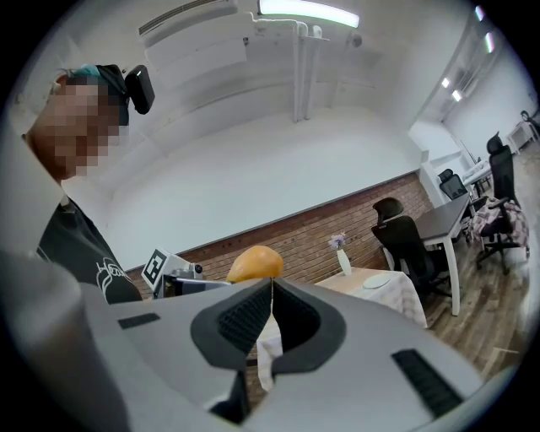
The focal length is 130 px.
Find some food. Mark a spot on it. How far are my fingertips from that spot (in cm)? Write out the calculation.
Where the fingertips would meet: pixel (263, 275), depth ≈ 10.7 cm
Food: pixel (254, 263), depth ≈ 16.6 cm
Ahead = object depth - fingertip depth = 16.6 - 10.7 = 5.9 cm
Right of the fingertips ≈ -1.6 cm
Down from the fingertips ≈ 1.2 cm
Straight-line distance = sqrt(ahead^2 + right^2 + down^2) = sqrt(5.9^2 + (-1.6)^2 + 1.2^2) = 6.2 cm
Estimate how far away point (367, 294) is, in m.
0.48
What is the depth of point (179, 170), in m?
1.55
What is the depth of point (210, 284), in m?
0.14
